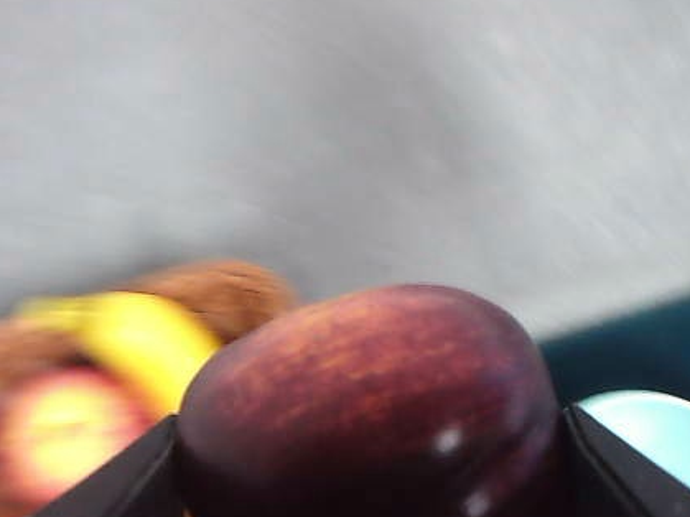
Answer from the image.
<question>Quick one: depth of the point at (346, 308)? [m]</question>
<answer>0.115</answer>
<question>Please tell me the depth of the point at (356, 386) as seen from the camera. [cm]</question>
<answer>10.1</answer>
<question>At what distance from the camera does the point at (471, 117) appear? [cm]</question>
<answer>47.5</answer>
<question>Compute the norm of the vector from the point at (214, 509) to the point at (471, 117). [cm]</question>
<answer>40.4</answer>
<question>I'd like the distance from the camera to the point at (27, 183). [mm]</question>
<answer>486</answer>
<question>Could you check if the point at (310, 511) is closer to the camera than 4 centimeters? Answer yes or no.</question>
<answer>No.</answer>
